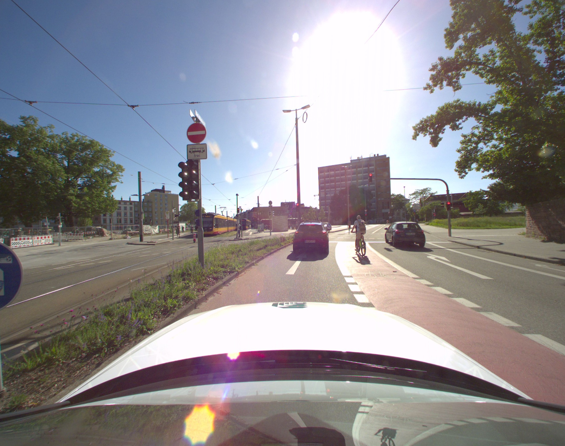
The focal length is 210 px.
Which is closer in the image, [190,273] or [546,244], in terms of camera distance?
[190,273]

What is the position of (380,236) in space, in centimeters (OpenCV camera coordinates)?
(907, 142, 2031)

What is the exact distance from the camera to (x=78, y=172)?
141 ft

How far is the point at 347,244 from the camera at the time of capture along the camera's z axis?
14287 mm

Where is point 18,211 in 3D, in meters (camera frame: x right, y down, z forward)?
(-43.50, -1.70, 34.35)

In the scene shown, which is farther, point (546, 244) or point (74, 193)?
point (74, 193)

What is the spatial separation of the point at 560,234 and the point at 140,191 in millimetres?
32094

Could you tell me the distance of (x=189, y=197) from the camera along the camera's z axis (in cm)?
589

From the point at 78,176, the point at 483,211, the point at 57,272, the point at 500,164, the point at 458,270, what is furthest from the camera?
the point at 483,211

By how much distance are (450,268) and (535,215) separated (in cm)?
1406

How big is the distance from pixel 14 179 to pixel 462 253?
5373cm

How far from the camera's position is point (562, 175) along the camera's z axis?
34.4 ft

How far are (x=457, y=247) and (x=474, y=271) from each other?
7042 millimetres

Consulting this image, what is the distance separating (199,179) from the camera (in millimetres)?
5934

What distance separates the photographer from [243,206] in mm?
25553

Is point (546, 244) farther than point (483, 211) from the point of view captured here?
No

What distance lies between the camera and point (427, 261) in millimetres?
8045

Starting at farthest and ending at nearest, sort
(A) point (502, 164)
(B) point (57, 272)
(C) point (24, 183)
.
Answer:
1. (C) point (24, 183)
2. (A) point (502, 164)
3. (B) point (57, 272)

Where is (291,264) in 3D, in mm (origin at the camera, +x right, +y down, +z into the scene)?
(179, 1542, 7635)

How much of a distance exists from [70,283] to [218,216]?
1097 inches

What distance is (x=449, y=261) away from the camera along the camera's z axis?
7.95 meters

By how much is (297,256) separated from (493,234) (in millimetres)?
18947

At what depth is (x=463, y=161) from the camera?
13.8 metres
